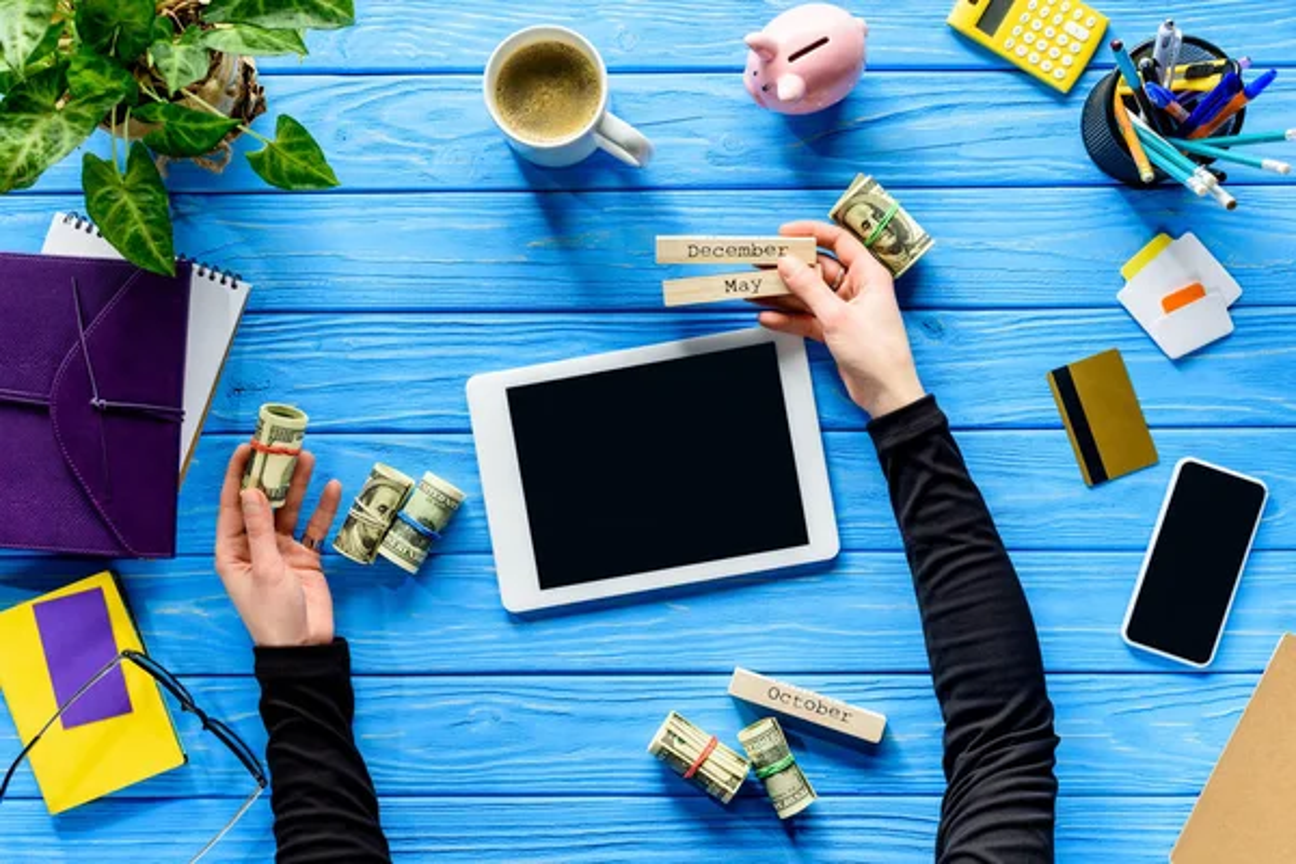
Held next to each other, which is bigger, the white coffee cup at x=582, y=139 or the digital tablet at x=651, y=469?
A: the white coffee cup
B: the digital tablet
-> B
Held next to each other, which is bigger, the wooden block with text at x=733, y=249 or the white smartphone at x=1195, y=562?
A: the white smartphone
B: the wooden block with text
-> A
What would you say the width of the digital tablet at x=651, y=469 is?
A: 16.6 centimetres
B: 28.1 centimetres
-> A
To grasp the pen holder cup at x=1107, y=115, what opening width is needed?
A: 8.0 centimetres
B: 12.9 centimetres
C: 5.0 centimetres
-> A
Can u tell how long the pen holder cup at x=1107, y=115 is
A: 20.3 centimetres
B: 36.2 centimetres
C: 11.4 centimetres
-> C
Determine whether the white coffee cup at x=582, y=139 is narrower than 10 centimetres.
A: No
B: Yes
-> B
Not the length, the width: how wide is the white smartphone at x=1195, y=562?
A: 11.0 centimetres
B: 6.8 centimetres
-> B
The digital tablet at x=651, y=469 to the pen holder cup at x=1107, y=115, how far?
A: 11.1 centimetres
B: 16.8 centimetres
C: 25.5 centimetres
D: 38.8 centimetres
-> D
